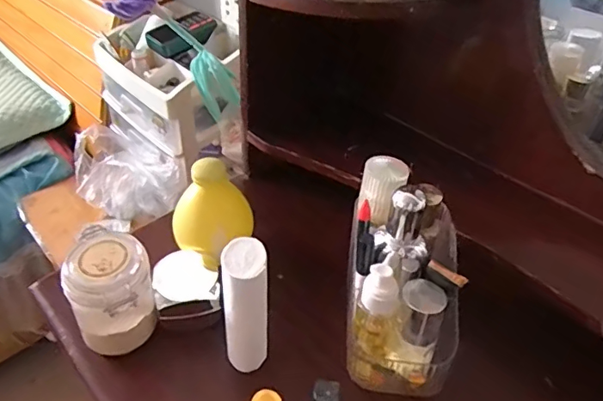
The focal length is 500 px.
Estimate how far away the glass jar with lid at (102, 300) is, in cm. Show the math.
Opposite edges: (108, 230), (108, 356)
True span ≈ 12.0 cm
Apparent span = 356 - 230 = 126 px
Depth = focal length × true span / apparent span = 500 × 12.0 / 126 = 47.6 cm
